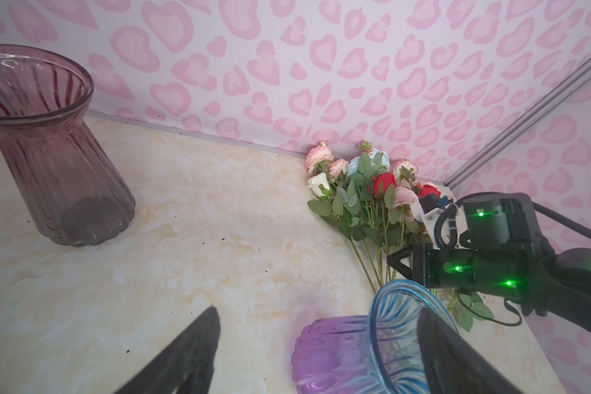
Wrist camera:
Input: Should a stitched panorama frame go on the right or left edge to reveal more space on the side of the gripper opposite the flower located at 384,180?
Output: left
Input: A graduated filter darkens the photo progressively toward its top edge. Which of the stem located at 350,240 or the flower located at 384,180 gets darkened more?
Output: the flower
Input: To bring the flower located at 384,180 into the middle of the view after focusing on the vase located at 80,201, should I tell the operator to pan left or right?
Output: right
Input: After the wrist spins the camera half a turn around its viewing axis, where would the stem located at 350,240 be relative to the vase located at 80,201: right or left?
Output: left
